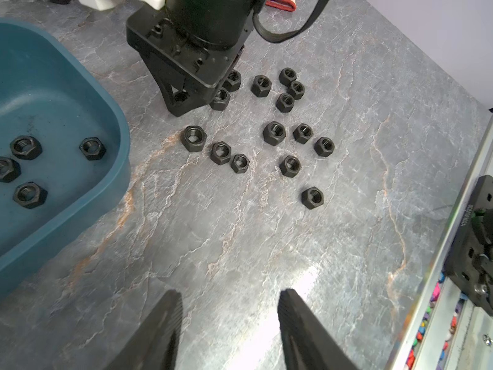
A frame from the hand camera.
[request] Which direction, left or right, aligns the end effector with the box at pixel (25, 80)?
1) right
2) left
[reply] 2)
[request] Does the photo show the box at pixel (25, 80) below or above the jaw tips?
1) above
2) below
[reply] 1)
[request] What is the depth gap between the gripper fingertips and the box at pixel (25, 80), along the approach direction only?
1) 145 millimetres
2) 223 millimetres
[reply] 1)
